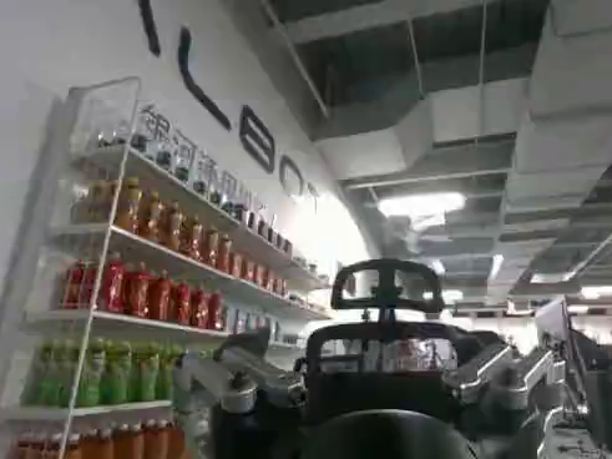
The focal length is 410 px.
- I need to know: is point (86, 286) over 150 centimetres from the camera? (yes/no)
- no
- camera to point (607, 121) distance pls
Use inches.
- That's 104.7 inches.
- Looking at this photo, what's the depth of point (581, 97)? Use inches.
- The camera is 100.1 inches from point (581, 97).
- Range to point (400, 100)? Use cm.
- 290.7 centimetres, roughly.
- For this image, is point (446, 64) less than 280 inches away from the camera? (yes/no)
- yes
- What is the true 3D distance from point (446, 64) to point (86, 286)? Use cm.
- ~274.4 centimetres
